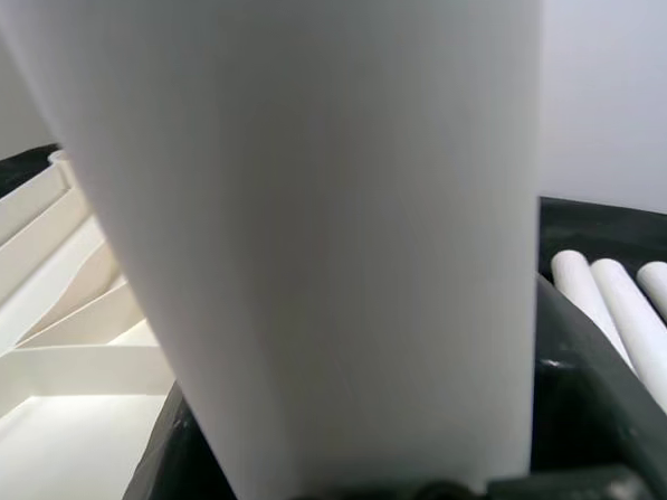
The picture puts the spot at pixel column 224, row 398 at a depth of 6.1 cm.
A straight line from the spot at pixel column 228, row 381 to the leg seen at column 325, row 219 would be 2.7 cm long.
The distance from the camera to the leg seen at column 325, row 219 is 4.8 cm.
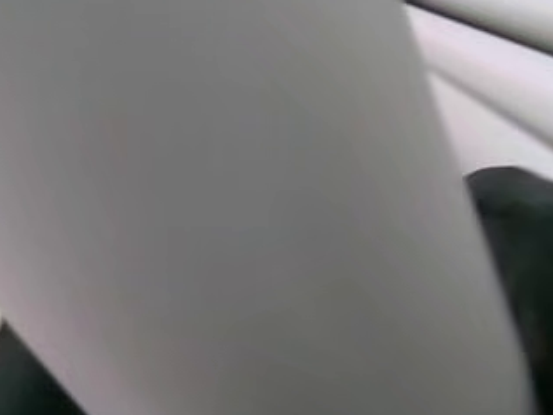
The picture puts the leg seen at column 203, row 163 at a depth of 5.4 cm.
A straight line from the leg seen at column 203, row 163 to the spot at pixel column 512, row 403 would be 3.4 cm long.
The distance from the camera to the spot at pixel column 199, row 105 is 5.2 cm.
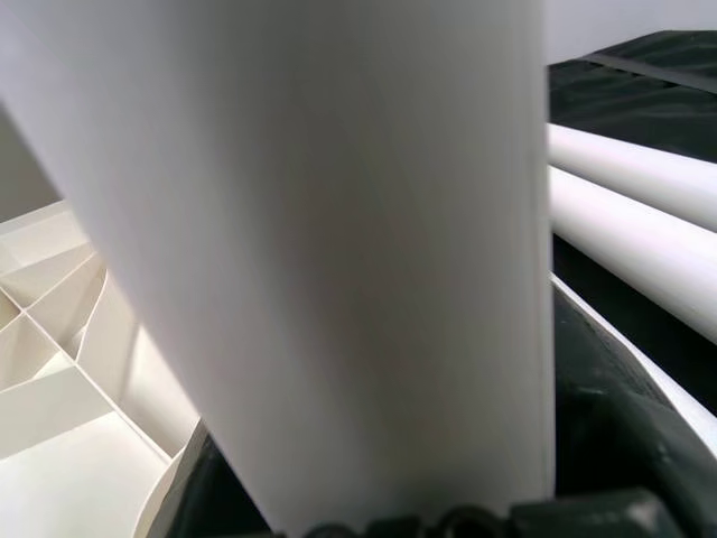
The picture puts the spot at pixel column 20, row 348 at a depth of 28.1 cm.
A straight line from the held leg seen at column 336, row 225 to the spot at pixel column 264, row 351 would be 2.0 cm long.
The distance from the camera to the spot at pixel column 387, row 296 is 5.3 cm.
